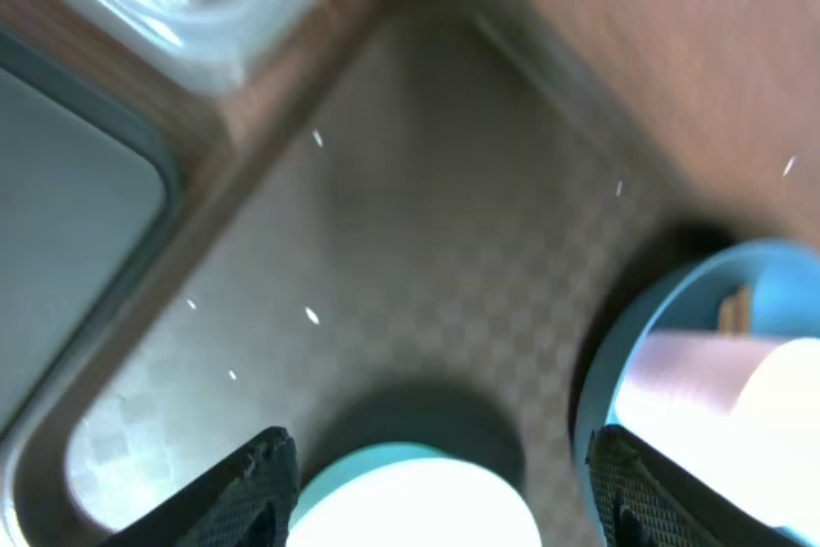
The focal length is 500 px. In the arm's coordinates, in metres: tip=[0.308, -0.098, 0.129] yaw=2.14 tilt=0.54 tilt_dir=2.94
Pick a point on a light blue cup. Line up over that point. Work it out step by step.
Light blue cup: pixel (808, 305)
Where the gripper would land: (317, 330)
Error right in the image ≈ 0.275 m
Error up in the image ≈ 0.005 m
Image right, in the arm's axes = (cos(yaw), sin(yaw)) = (cos(2.14), sin(2.14)) = (-0.539, 0.842)
Image up, in the arm's axes = (-sin(yaw), cos(yaw)) = (-0.842, -0.539)
Move = error right * image right + error up * image up = 0.275 * (-0.539, 0.842) + 0.005 * (-0.842, -0.539) = (-0.152, 0.229) m
New position = tip + move = (0.308, -0.098) + (-0.152, 0.229) = (0.156, 0.131) m
Distance to move = sqrt((-0.152)^2 + 0.229^2) = 0.275 m
Already lined up (within 0.02 m)? 0.275 >= 0.02, so no
